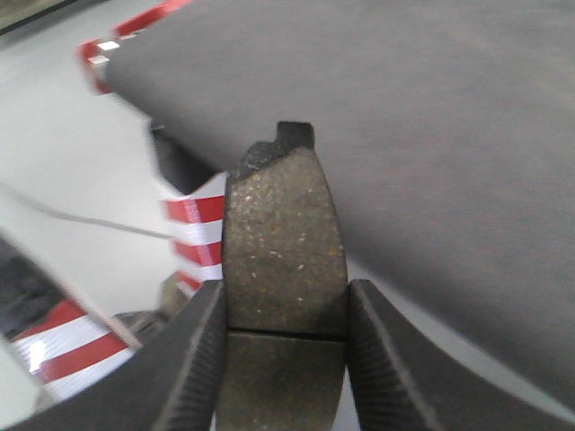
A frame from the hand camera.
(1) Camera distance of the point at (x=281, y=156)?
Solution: About 11.8 cm
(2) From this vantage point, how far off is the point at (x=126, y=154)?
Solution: About 181.9 cm
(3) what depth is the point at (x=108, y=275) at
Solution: About 145.0 cm
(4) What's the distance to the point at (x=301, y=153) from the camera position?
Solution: About 11.8 cm
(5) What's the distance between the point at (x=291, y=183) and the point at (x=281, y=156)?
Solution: About 0.8 cm
